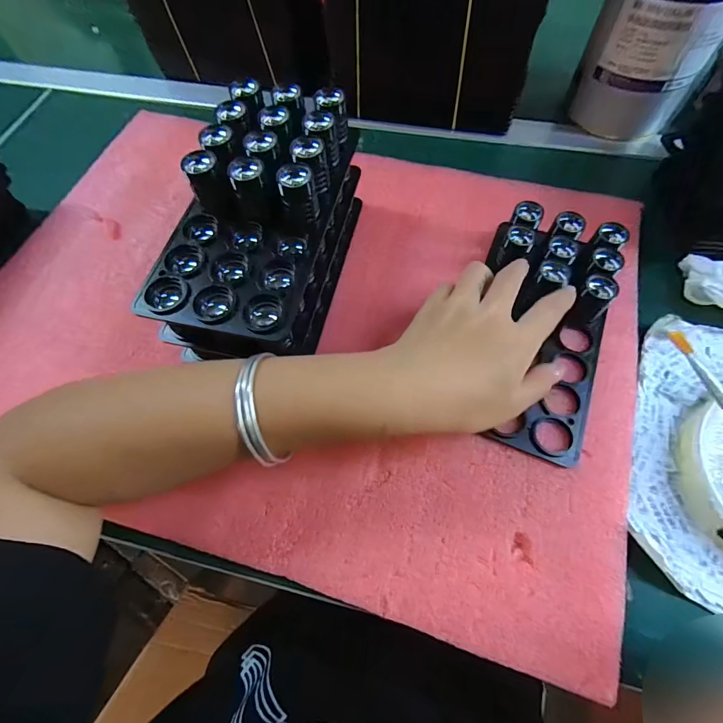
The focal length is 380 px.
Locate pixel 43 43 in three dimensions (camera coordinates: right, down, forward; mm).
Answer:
(-584, -584, 697)

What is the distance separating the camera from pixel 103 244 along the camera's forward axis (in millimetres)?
341

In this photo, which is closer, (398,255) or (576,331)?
(576,331)

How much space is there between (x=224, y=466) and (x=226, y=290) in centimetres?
11.5

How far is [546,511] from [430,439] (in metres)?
0.08

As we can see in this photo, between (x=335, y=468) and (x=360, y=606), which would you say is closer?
(x=360, y=606)

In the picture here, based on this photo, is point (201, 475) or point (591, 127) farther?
point (591, 127)

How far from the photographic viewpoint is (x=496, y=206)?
0.35 metres

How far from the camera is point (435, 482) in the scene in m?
0.25

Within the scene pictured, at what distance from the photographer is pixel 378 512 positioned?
0.24 metres

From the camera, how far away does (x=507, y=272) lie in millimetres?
261

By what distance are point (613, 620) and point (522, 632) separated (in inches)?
2.02

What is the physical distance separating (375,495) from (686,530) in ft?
0.64

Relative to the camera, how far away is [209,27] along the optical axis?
42.5cm

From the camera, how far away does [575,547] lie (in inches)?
9.08

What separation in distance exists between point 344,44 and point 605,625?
517 millimetres

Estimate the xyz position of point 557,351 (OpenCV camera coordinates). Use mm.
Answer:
(145, -7, 282)

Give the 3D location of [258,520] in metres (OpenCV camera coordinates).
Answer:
(-0.066, 0.102, 0.244)

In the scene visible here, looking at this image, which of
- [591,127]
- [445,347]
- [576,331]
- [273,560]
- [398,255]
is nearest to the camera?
[445,347]

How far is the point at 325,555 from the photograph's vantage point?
9.21 inches

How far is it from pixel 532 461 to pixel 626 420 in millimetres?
75

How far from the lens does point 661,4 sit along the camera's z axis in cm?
30.7

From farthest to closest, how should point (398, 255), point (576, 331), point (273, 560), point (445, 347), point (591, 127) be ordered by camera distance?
1. point (591, 127)
2. point (398, 255)
3. point (576, 331)
4. point (273, 560)
5. point (445, 347)
